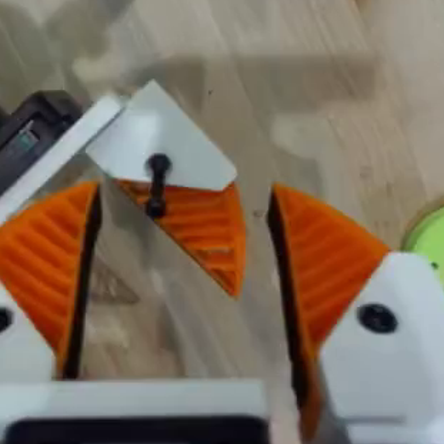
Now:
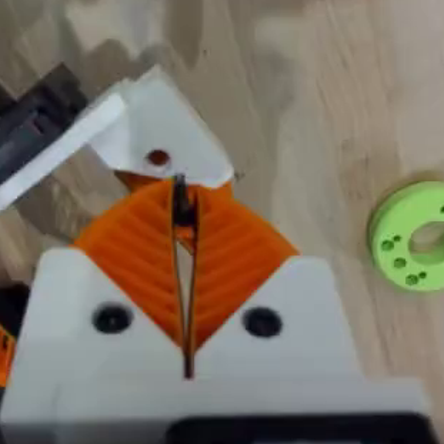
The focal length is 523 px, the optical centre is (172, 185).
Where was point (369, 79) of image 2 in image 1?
[377, 103]
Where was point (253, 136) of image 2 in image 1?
[267, 171]
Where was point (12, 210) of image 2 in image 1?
hidden
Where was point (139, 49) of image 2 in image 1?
hidden
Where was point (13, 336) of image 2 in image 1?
hidden
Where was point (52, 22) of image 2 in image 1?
[61, 78]
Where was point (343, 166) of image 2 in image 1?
[364, 194]
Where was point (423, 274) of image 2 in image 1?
out of view
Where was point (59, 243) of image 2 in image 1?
hidden
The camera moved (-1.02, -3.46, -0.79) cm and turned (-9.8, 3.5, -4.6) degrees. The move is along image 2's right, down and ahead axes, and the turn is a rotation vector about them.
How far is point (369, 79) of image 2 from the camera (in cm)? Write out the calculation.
Match in image 1: (377, 103)
Lens distortion: small
Without the rotation = (377, 103) rotated by (9.8, -3.5, 4.6) degrees = (358, 27)
Disparity in y = 27 - 79 = -52 px
Pixels from centre = 27 - 185 = -158 px
Depth = (focal length * move down - pixels from centre * move ahead) / disparity = (523 * (-3.46) - (-158) * (-0.79)) / (-52) = (-1809.58 - 124.82) / (-52) = -1934.4 / (-52) = 37.2 cm
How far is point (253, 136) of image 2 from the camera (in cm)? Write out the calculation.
Match in image 1: (267, 171)
Lens distortion: small
Without the rotation = (267, 171) rotated by (9.8, -3.5, 4.6) degrees = (240, 87)
Disparity in y = 87 - 136 = -49 px
Pixels from centre = 87 - 185 = -98 px
Depth = (focal length * move down - pixels from centre * move ahead) / disparity = (523 * (-3.46) - (-98) * (-0.79)) / (-49) = (-1809.58 - 77.42) / (-49) = -1887 / (-49) = 38.5 cm
